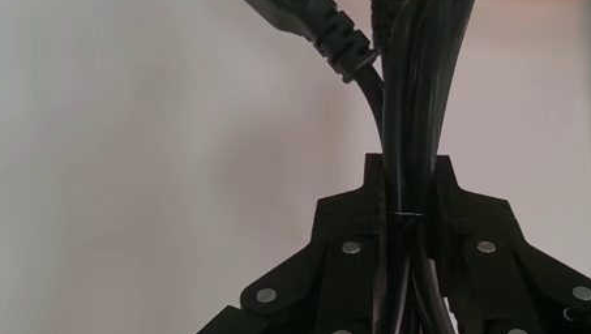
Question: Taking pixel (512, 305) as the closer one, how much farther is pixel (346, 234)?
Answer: 0.025 m

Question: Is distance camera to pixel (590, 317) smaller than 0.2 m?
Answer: Yes

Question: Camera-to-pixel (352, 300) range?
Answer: 0.092 m

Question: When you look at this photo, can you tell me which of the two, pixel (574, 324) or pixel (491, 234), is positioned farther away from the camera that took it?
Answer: Pixel (491, 234)

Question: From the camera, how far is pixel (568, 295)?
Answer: 0.091 m

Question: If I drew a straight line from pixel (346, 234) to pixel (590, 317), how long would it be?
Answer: 0.047 m

